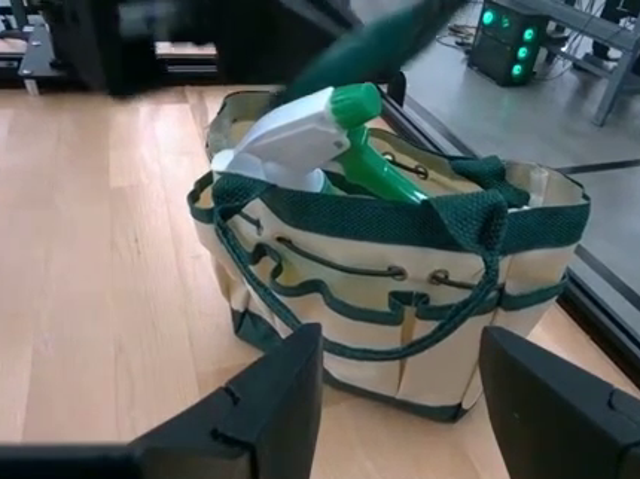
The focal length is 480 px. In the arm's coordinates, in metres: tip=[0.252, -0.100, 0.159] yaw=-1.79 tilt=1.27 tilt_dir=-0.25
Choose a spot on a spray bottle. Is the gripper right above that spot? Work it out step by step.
Spray bottle: at (313, 133)
Spot straight below the gripper: below the picture
Error right in the picture ≈ -0.031 m
Error up in the picture ≈ 0.096 m
Picture right, in the arm's axes = (cos(yaw), sin(yaw)) = (cos(-1.79), sin(-1.79)) = (-0.217, -0.976)
Picture up, in the arm's axes = (-sin(yaw), cos(yaw)) = (0.976, -0.217)
Move = error right × picture right + error up × picture up = -0.031 × (-0.217, -0.976) + 0.096 × (0.976, -0.217) = (0.100, 0.009) m
Goal = tip + move = (0.252, -0.100) + (0.100, 0.009) = (0.352, -0.091) m
Length of the move = √(0.100² + 0.009²) = 0.100 m
Lined up (within 0.02 m)? 0.100 ≥ 0.02, so no
